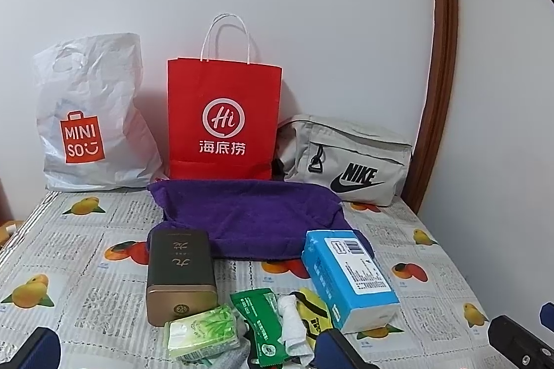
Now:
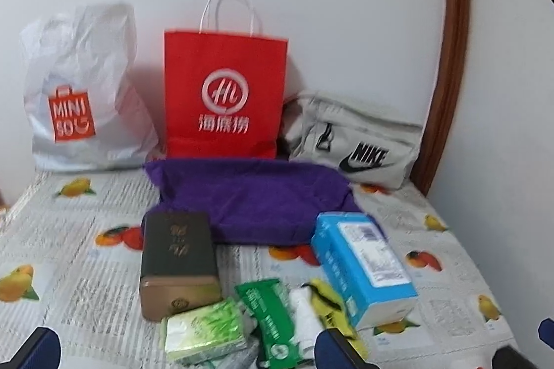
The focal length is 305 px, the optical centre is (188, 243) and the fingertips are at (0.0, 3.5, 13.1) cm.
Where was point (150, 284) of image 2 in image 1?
[155, 291]
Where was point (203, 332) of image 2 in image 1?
[201, 332]
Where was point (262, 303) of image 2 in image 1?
[254, 309]
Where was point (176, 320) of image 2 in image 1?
[177, 324]
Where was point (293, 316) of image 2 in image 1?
[281, 319]
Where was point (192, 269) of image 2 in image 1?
[192, 279]
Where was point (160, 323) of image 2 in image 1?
[164, 326]
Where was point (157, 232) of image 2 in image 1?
[161, 247]
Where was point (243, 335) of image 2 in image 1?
[236, 335]
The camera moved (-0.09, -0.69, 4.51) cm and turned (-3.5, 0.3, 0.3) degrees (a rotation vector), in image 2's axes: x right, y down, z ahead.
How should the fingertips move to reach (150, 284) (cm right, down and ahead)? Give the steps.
Same point in image 1: (155, 291)
Lens distortion: too large to triangulate
Estimated depth ≈ 28.9 cm
Right of the camera = (x − centre x) × depth ÷ focal length = (150 − 188) × 28.9 ÷ 305 = -3.6 cm
Down from the camera = (y − centre y) × depth ÷ focal length = (284 − 243) × 28.9 ÷ 305 = 3.9 cm
From the fingertips = (right, down, depth) − fingertips = (-3.6, 3.9, 28.9) − (0.0, 3.5, 13.1) = (-3.6, 0.4, 15.8) cm
Is that point where the fingertips would close? no
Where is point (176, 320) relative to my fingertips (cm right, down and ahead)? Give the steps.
Same point in image 1: (177, 324)
Lens distortion: small
Corrected for the turn = (177, 324) rotated by (3.5, -0.3, -0.3) degrees = (176, 304)
Shift in y = 304 − 320 = -16 px
Pixels from centre = 304 − 243 = 61 px
Depth = (focal length × move down − pixels from centre × move ahead) ÷ shift = (305 × (-0.69) − 61 × 4.51) ÷ (-16) = (-210.45 − 275.11) ÷ (-16) = -485.56 ÷ (-16) = 30.3 cm
Right of the camera ≈ -1.3 cm
Down from the camera ≈ 7.8 cm
From the fingertips = (right, down, depth) − fingertips = (-1.3, 7.8, 30.3) − (0.0, 3.5, 13.1) = (-1.3, 4.3, 17.2) cm
Is that point where the fingertips would close? no
